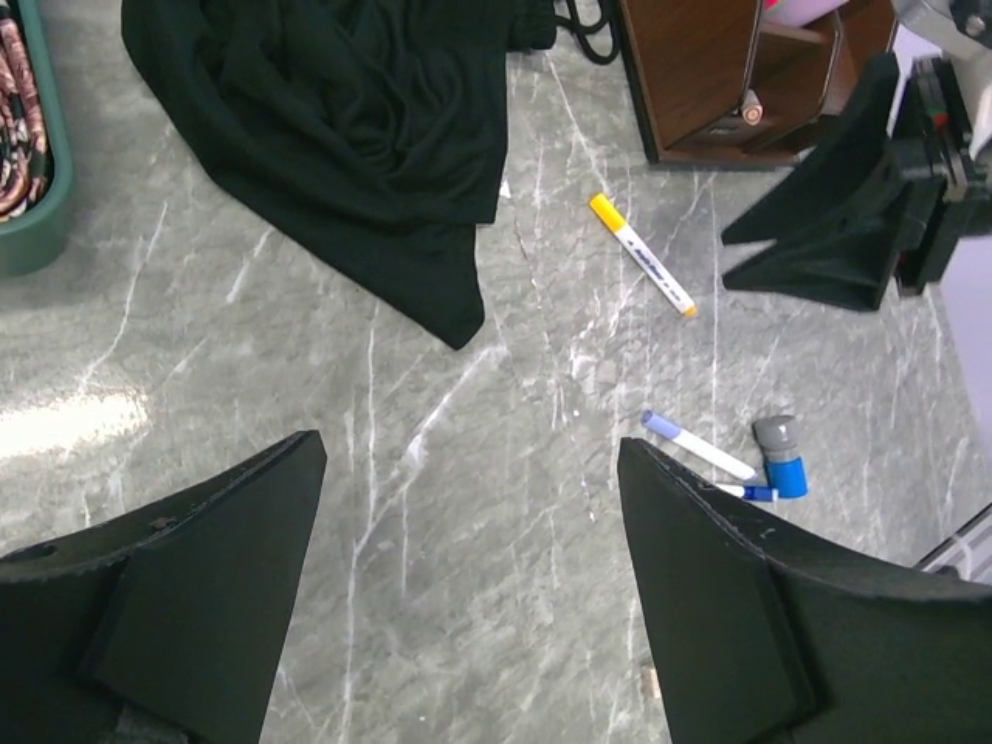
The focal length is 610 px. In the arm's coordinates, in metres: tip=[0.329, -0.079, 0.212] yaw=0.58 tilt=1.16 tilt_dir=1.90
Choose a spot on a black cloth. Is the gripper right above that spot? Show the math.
Black cloth: pixel (349, 117)
Where the gripper would land: (292, 476)
Gap right in the image ≈ 0.004 m
Gap up in the image ≈ 0.189 m
Image right, in the arm's axes = (cos(yaw), sin(yaw)) = (cos(0.58), sin(0.58)) = (0.836, 0.548)
Image up, in the arm's axes = (-sin(yaw), cos(yaw)) = (-0.548, 0.836)
Move = gap right * image right + gap up * image up = 0.004 * (0.836, 0.548) + 0.189 * (-0.548, 0.836) = (-0.100, 0.160) m
Target = tip + move = (0.329, -0.079) + (-0.100, 0.160) = (0.229, 0.081) m
Length of the move = sqrt((-0.100)^2 + 0.160^2) = 0.189 m
Lined up (within 0.02 m)? 0.189 >= 0.02, so no
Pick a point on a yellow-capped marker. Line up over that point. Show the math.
Yellow-capped marker: pixel (600, 205)
Where the gripper would land: (292, 476)
Gap right in the image ≈ 0.201 m
Gap up in the image ≈ 0.205 m
Image right, in the arm's axes = (cos(yaw), sin(yaw)) = (cos(0.58), sin(0.58)) = (0.836, 0.548)
Image up, in the arm's axes = (-sin(yaw), cos(yaw)) = (-0.548, 0.836)
Move = gap right * image right + gap up * image up = 0.201 * (0.836, 0.548) + 0.205 * (-0.548, 0.836) = (0.056, 0.282) m
Target = tip + move = (0.329, -0.079) + (0.056, 0.282) = (0.385, 0.203) m
Length of the move = sqrt(0.056^2 + 0.282^2) = 0.288 m
Lined up already (within 0.02 m)? 0.288 >= 0.02, so no
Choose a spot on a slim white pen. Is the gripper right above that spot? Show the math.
Slim white pen: pixel (656, 422)
Where the gripper would land: (292, 476)
Gap right in the image ≈ 0.254 m
Gap up in the image ≈ 0.049 m
Image right, in the arm's axes = (cos(yaw), sin(yaw)) = (cos(0.58), sin(0.58)) = (0.836, 0.548)
Image up, in the arm's axes = (-sin(yaw), cos(yaw)) = (-0.548, 0.836)
Move = gap right * image right + gap up * image up = 0.254 * (0.836, 0.548) + 0.049 * (-0.548, 0.836) = (0.185, 0.180) m
Target = tip + move = (0.329, -0.079) + (0.185, 0.180) = (0.514, 0.101) m
Length of the move = sqrt(0.185^2 + 0.180^2) = 0.258 m
Lined up (within 0.02 m)? 0.258 >= 0.02, so no
